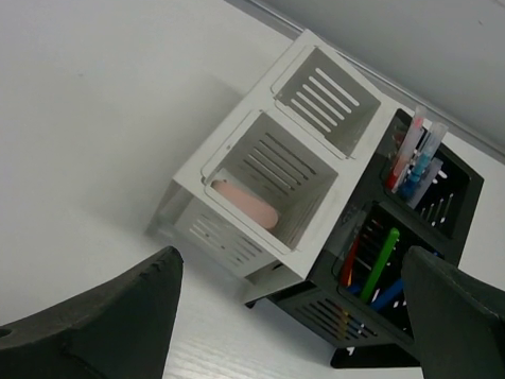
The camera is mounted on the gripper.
Is the adjoining white slatted box at (297, 142) narrow enough to be grasped by fingers that can open only to 2 inches? Answer yes or no.
no
How far should the black container at (368, 337) move left/right, up/down and forward/back, in the camera's frame, to reach where the adjoining white slatted box at (297, 142) is? In inches, please.
2 left, then 6 up, then 1 back
